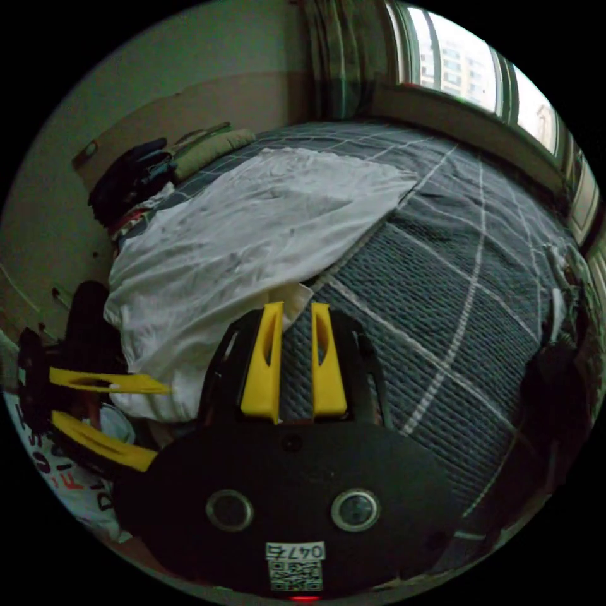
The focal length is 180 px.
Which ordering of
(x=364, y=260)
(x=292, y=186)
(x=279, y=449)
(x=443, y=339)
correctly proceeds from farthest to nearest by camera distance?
1. (x=292, y=186)
2. (x=364, y=260)
3. (x=443, y=339)
4. (x=279, y=449)

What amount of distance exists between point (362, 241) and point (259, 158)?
0.646 m

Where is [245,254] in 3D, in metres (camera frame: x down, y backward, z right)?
(-0.097, -0.307, -0.107)

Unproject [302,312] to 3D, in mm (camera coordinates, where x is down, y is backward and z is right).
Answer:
(7, -245, -3)

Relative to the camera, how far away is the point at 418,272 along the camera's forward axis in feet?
0.833

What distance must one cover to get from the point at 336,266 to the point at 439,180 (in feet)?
1.831

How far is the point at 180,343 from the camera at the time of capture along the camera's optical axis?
0.233 m

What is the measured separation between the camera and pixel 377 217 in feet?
1.030

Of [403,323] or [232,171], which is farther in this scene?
[232,171]

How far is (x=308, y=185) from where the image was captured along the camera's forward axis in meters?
0.401

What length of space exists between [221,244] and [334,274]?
0.235m

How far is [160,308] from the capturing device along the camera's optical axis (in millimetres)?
267

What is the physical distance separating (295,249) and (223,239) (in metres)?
0.160

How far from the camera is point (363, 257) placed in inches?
10.96

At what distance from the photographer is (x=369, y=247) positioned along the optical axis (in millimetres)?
288

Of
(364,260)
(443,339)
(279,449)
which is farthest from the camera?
(364,260)

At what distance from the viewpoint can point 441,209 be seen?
328 millimetres

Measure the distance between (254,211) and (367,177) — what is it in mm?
328

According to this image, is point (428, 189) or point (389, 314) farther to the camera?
point (428, 189)

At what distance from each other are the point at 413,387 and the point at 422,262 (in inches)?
8.08

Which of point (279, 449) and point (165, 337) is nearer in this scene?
point (279, 449)

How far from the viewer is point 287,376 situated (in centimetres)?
20.7

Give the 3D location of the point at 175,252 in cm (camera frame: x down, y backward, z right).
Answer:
(-12.6, -33.5, -29.5)
